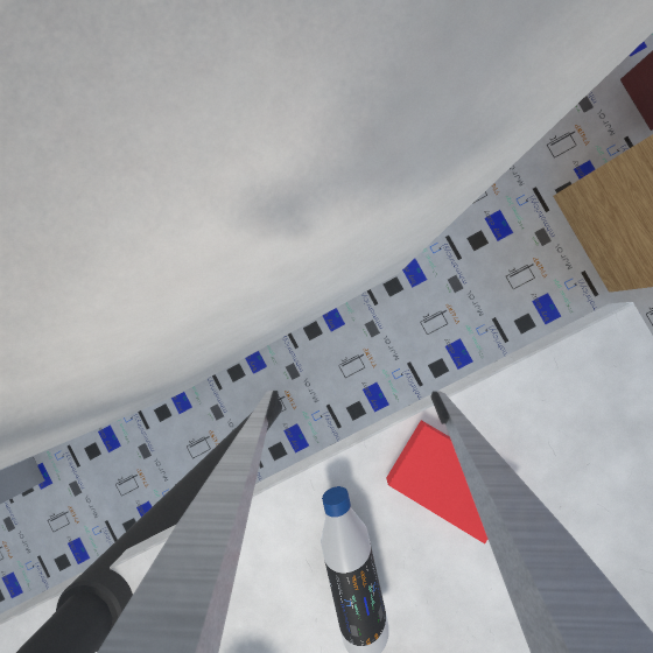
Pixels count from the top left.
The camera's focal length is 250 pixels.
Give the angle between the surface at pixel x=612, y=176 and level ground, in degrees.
90 deg
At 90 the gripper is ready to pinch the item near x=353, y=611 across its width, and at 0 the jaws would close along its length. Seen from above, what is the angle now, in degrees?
77 deg
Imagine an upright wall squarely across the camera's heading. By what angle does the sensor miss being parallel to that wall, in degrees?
86 deg
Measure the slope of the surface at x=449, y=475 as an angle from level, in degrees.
0 deg
